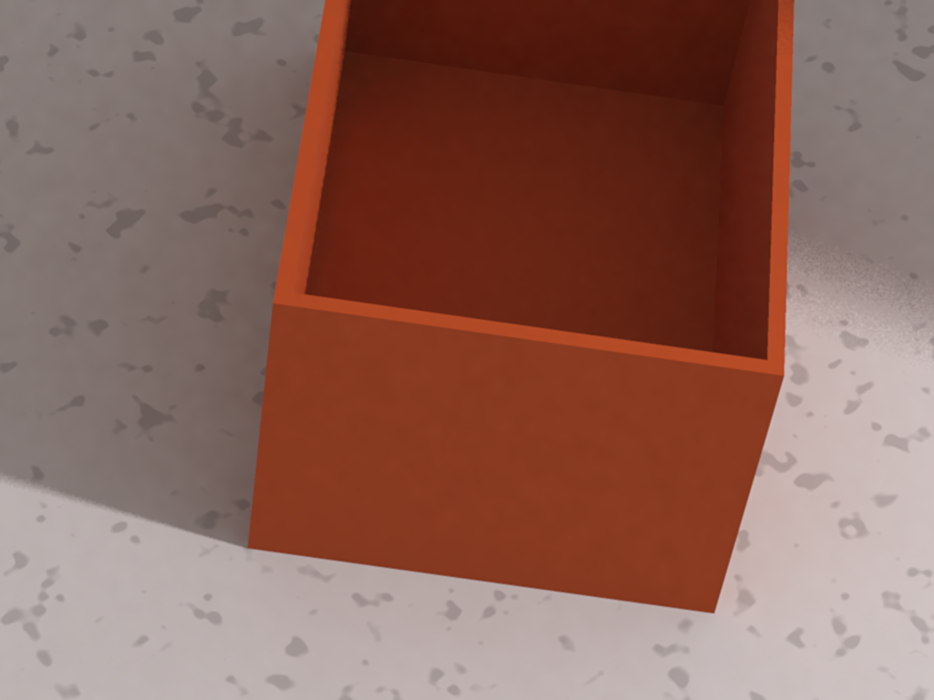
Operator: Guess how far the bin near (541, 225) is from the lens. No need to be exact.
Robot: 762 millimetres
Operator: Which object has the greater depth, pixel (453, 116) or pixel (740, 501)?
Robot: pixel (453, 116)
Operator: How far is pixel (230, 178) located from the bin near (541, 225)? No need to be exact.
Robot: 76 millimetres
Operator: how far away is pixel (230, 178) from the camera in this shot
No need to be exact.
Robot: 765 millimetres
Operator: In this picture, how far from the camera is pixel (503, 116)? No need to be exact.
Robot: 785 millimetres
